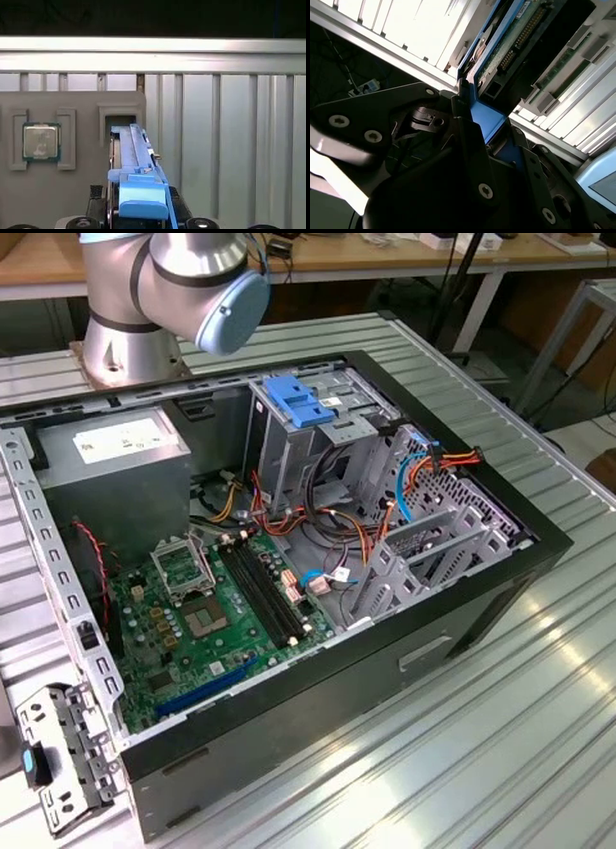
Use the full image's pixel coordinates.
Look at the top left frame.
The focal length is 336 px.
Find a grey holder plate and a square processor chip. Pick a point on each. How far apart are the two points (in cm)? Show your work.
Grey holder plate: pixel (6, 115), depth: about 32.9 cm
Square processor chip: pixel (40, 141), depth: about 32.2 cm
Offset in the image plane: about 4.3 cm
Depth offset = 32.9 - 32.2 = 0.7 cm
Distance = sqrt(offset in the image plane^2 + depth offset^2) = sqrt(4.3^2 + 0.7^2) = 4.4 cm
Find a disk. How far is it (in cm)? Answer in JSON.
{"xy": [135, 153], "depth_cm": 18.7}
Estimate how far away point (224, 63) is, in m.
0.351
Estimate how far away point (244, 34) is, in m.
1.190
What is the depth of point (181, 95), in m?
0.349
